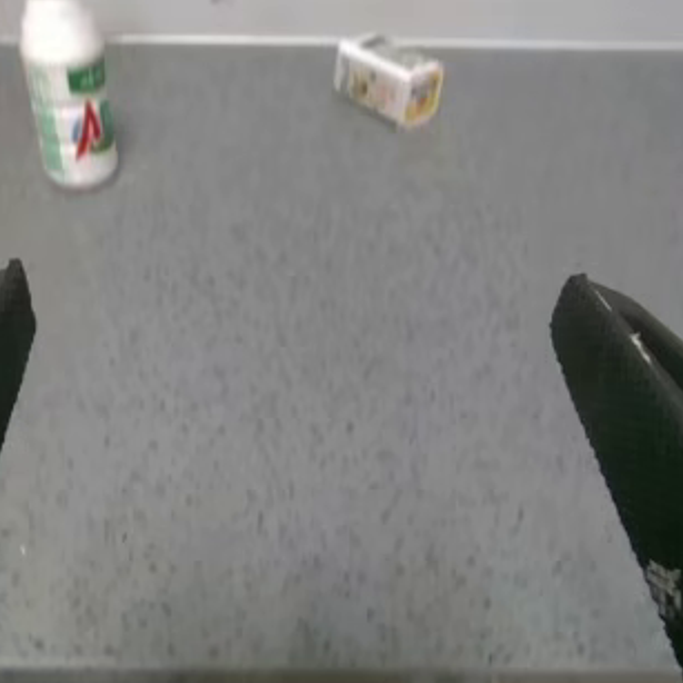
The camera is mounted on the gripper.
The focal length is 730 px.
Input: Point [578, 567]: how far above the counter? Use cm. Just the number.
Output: 0.0
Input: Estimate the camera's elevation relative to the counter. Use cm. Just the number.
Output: 28.2
